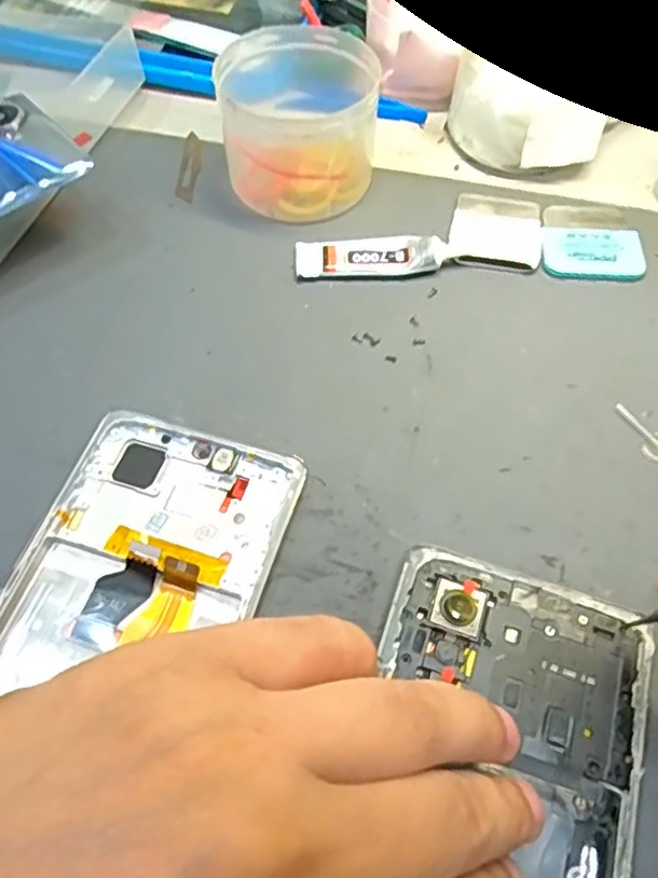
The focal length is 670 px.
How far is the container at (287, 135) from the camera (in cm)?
28.0
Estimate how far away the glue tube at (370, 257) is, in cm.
26.7
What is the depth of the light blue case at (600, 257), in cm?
27.3
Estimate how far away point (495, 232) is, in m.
0.278
